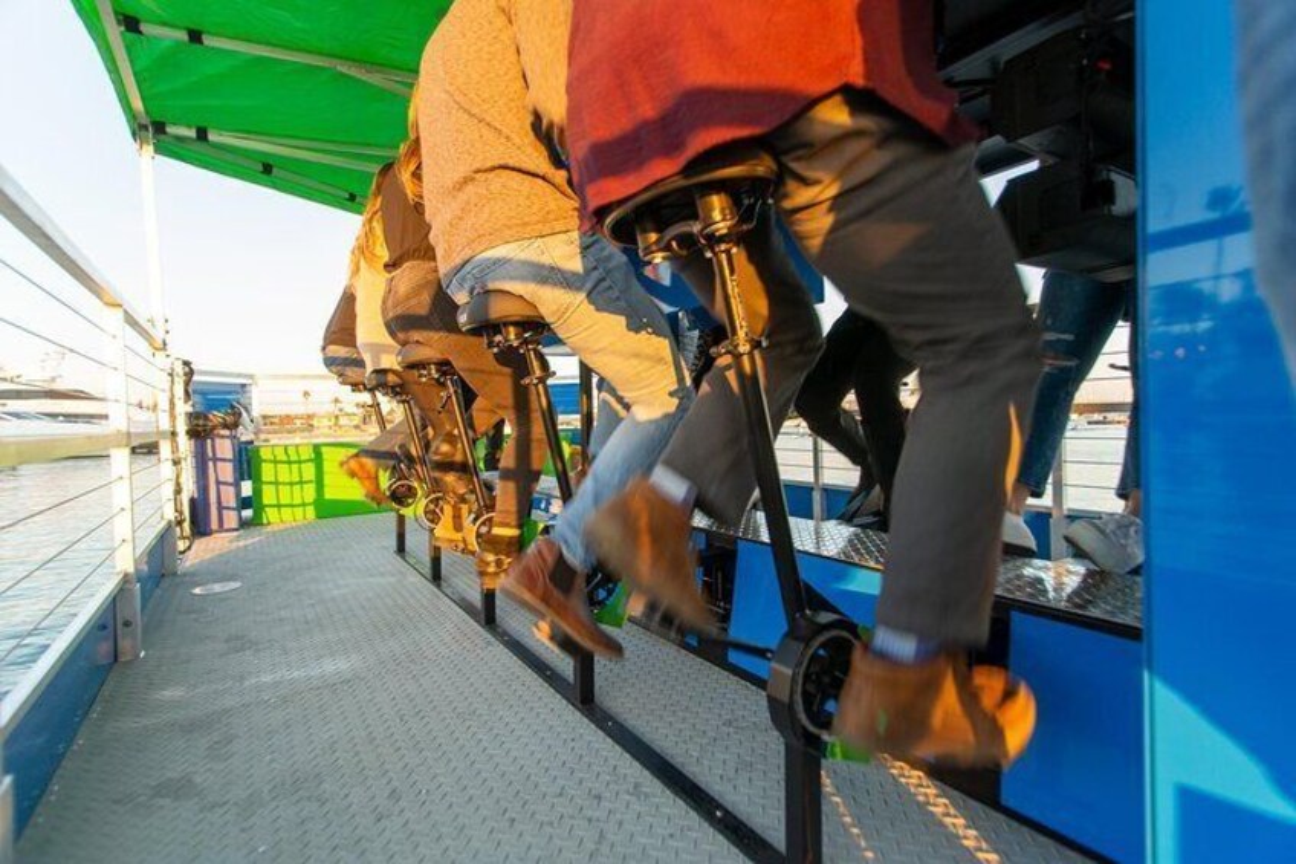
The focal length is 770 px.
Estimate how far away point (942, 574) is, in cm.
106.5
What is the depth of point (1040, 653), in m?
1.406
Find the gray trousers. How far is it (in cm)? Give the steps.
Location: (928, 315)
Edge pixels: (845, 90), (946, 641)
Apparent size = sqrt((946 - 845)^2 + (641 - 90)^2) = 560 px
Actual size: about 78.0 cm
Distance from the camera = focal length * actual size / apparent size = 770 * 78.0 / 560 = 107.2 cm
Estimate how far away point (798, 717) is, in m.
1.177
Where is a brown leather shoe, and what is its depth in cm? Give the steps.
Location: (936, 710)
Edge pixels: (839, 701), (1033, 722)
Apparent size = sqrt((1033 - 839)^2 + (722 - 701)^2) = 195 px
Actual size: about 26.1 cm
Distance from the camera = focal length * actual size / apparent size = 770 * 26.1 / 195 = 103.1 cm
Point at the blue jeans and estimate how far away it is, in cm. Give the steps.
Location: (602, 344)
Edge pixels: (550, 234), (639, 473)
Apparent size = sqrt((639 - 550)^2 + (473 - 234)^2) = 255 px
Actual size: about 56.2 cm
Distance from the camera = focal length * actual size / apparent size = 770 * 56.2 / 255 = 169.7 cm
